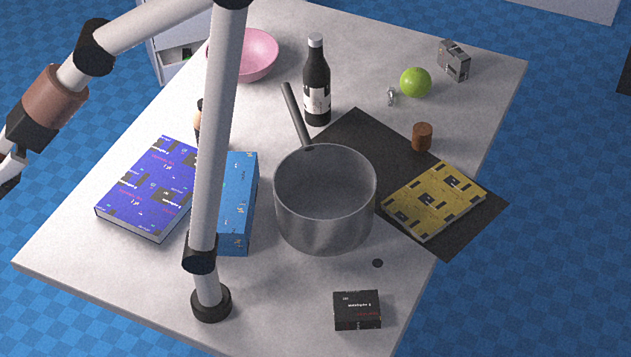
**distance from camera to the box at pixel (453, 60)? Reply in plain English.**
The z-distance from the camera to the box at pixel (453, 60) is 1.89 m.

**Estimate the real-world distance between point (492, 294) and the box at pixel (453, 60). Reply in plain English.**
The actual distance between point (492, 294) and the box at pixel (453, 60) is close to 0.78 m.

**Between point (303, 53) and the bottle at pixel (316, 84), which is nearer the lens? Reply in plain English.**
Of the bottle at pixel (316, 84) and point (303, 53), nearest the camera position is the bottle at pixel (316, 84).

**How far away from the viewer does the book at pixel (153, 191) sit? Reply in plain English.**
The image puts the book at pixel (153, 191) at a depth of 1.68 m.

